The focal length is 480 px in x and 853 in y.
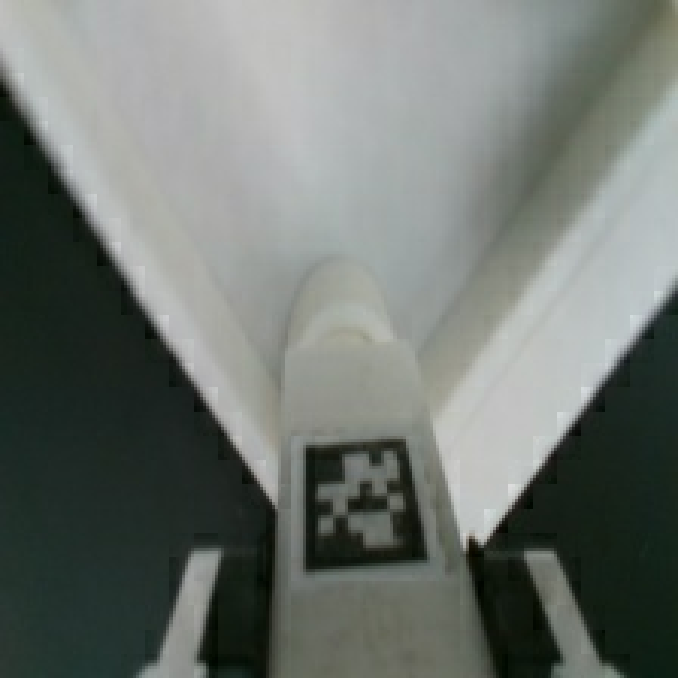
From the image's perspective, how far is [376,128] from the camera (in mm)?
141

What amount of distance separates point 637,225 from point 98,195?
0.442 ft

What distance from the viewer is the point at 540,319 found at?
128mm

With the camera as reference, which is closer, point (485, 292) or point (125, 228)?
point (125, 228)

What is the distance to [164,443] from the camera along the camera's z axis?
0.517 feet

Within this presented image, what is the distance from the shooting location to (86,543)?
16.3 centimetres

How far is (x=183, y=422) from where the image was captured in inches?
6.17

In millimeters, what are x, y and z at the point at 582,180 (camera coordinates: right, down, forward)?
(65, -24, 131)

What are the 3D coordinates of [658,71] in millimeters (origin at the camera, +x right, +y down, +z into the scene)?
(83, -39, 127)

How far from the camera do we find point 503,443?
0.440ft

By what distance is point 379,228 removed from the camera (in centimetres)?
14.7

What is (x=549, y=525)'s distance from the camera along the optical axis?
0.17m

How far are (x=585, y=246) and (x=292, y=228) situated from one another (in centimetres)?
8.1

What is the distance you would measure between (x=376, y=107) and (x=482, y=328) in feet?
0.15

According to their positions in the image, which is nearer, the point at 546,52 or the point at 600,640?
the point at 546,52

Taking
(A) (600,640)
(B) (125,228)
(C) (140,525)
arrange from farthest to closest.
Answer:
1. (A) (600,640)
2. (C) (140,525)
3. (B) (125,228)

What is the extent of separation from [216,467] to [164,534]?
23 mm

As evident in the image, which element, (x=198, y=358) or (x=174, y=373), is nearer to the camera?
(x=198, y=358)

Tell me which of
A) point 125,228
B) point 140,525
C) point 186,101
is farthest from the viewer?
point 140,525

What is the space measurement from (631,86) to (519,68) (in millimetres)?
30

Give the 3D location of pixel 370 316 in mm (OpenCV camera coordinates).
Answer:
(7, -3, 127)

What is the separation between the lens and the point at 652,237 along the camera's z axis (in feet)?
0.41

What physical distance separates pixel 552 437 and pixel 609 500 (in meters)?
0.06
